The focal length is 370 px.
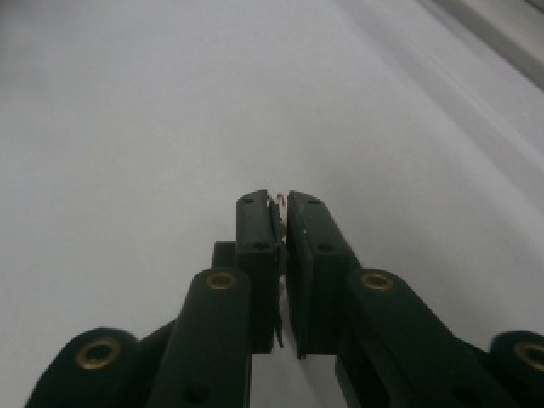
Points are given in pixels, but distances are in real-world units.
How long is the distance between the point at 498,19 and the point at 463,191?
0.096 meters

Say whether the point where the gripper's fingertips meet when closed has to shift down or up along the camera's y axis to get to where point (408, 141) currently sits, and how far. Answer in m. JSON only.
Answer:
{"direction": "up", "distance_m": 0.030}

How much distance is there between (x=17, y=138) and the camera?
0.502 ft

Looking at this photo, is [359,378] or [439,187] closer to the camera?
[359,378]

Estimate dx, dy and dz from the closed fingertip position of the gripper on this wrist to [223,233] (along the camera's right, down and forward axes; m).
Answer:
(-0.017, 0.004, 0.019)

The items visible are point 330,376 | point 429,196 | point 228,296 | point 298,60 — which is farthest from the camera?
point 298,60

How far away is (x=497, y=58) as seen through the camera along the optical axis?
16.6cm

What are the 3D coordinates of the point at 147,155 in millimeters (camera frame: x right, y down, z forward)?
(-51, -20, 148)

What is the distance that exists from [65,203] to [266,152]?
0.081m

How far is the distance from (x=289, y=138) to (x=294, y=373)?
86 millimetres

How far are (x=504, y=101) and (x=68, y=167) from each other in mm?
179

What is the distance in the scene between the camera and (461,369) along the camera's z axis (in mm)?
52

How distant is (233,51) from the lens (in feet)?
0.567

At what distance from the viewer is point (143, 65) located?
6.73 inches

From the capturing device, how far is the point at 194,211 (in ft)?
0.445

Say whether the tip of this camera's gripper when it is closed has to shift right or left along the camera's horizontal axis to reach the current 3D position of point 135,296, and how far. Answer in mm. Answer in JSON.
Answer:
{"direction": "left", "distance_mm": 46}

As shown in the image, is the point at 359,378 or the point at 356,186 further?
the point at 356,186

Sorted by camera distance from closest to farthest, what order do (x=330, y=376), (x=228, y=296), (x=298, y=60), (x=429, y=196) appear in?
(x=228, y=296) → (x=330, y=376) → (x=429, y=196) → (x=298, y=60)

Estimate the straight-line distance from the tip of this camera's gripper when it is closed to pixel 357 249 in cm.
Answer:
3.5

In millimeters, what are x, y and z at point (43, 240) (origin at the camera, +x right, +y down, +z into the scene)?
(-86, 14, 131)

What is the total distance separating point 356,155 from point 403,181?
20 millimetres

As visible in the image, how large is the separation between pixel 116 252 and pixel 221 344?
0.290ft

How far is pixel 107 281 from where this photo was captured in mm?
124

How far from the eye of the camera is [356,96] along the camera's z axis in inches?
6.25

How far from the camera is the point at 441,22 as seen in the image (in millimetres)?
177

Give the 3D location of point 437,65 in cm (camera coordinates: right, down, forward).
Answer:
(7.1, -6.0, 16.5)
